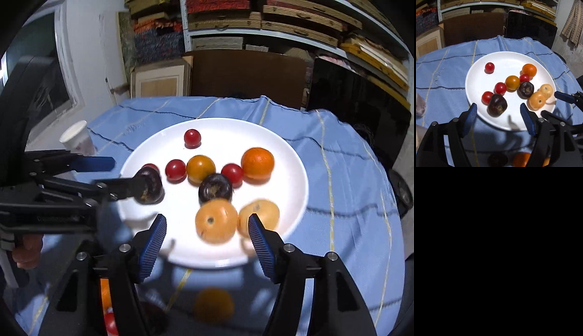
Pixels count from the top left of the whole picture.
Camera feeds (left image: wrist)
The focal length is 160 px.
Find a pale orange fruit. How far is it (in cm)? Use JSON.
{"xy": [216, 224], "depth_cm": 14.7}
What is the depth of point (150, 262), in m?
0.078
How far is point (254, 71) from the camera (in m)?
0.889
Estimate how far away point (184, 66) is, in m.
0.987
